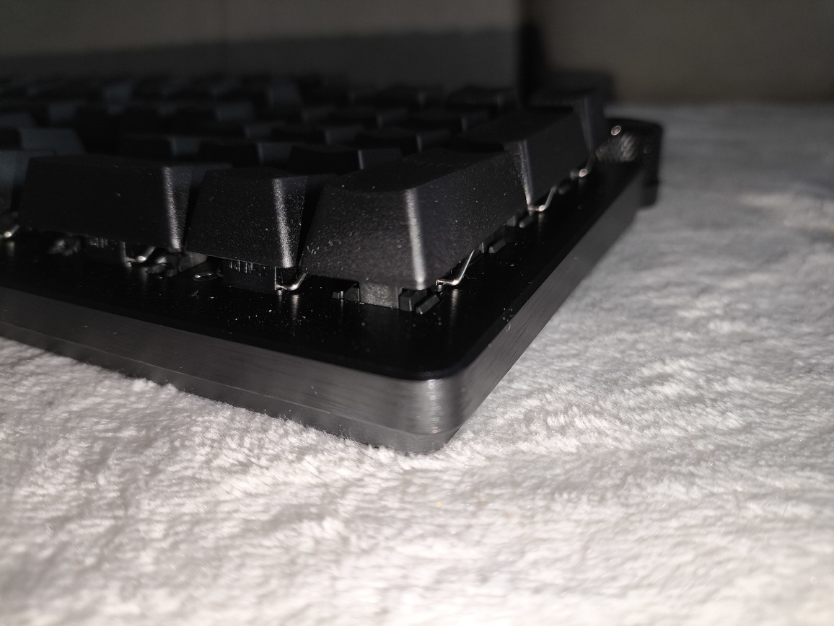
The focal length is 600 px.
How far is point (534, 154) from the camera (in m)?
0.108
